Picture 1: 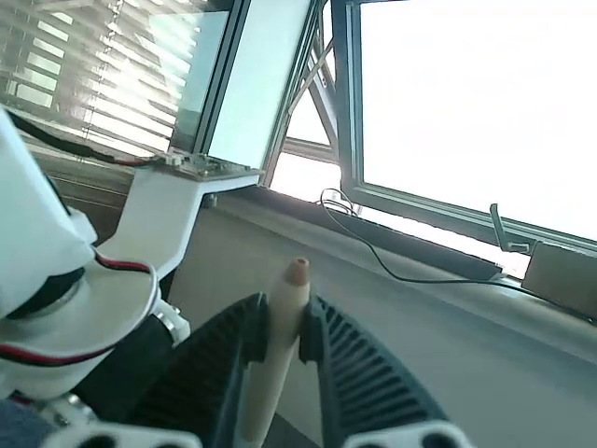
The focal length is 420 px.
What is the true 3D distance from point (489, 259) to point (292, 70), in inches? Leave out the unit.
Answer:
25.0
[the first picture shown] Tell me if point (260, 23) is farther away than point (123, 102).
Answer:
Yes
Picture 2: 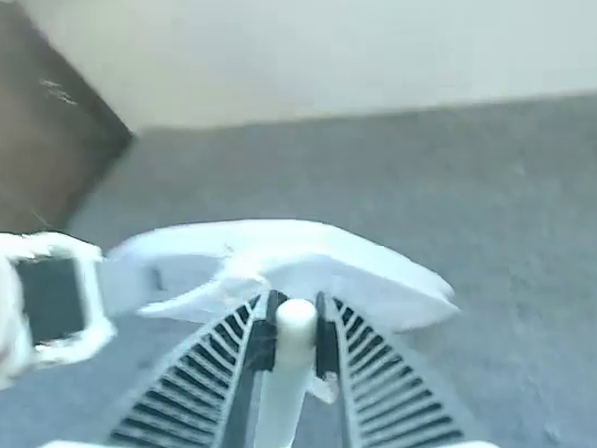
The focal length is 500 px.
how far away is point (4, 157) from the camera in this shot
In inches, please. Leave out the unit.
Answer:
27.3
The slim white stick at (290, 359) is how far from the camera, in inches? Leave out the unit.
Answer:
4.9
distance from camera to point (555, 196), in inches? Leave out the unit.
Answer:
15.6
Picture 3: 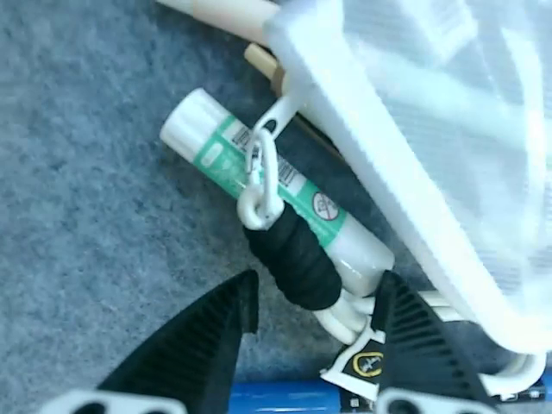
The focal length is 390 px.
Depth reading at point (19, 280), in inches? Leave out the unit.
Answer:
5.2
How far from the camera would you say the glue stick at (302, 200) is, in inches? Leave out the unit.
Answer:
4.6
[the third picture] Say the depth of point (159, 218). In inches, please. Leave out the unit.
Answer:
5.2
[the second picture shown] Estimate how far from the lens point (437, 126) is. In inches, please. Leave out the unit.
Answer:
20.1
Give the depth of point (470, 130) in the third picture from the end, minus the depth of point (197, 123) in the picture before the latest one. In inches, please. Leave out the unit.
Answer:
4.2
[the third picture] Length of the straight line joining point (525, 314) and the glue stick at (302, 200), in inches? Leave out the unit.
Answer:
2.8
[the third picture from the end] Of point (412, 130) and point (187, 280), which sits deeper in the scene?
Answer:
point (412, 130)
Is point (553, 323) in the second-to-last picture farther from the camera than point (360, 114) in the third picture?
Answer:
Yes
